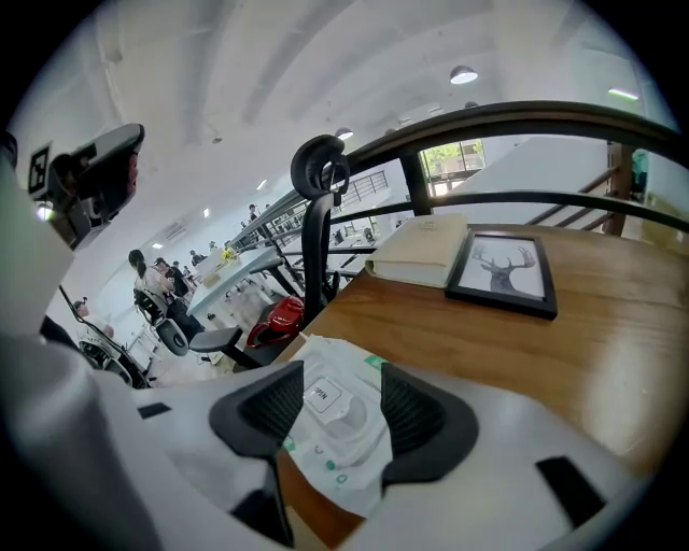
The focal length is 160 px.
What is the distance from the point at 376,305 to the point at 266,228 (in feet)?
4.817

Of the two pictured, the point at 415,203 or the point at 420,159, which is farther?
the point at 415,203

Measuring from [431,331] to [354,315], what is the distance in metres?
0.121

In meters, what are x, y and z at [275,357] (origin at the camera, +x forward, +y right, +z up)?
(0.634, -0.301, -0.339)

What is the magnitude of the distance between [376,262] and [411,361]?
185mm

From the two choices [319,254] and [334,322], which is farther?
[319,254]

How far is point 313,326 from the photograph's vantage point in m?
0.279

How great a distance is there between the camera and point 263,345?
0.721 m

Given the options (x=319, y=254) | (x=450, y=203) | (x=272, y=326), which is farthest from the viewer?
(x=272, y=326)

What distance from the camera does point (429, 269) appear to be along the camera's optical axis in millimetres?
231

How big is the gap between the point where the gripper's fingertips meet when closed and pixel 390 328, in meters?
0.130

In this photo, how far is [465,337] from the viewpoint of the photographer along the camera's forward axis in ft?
0.519

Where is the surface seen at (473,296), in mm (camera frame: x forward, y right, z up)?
(183, 171, -23)

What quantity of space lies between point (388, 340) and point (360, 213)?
608mm

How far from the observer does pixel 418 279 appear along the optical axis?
0.255 m

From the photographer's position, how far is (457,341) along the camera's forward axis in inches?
6.29

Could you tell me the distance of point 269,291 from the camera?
7.255ft

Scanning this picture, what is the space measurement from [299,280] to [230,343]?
130.3 centimetres

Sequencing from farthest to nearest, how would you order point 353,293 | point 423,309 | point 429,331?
point 353,293, point 423,309, point 429,331

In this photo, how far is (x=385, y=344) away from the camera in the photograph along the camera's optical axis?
0.197 meters

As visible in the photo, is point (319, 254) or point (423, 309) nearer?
point (423, 309)

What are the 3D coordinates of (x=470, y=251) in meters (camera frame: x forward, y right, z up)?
(0.254, 0.233, 0.052)

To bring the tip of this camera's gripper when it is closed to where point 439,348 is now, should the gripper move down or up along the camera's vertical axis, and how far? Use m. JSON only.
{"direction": "down", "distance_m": 0.026}

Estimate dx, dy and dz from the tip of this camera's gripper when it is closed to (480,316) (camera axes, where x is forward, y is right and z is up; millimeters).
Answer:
(61, 178, 6)

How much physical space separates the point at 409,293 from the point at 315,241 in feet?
0.691

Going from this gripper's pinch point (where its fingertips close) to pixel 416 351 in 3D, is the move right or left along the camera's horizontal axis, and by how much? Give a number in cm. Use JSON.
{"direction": "right", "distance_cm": 9.1}

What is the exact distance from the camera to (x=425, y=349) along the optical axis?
0.171m
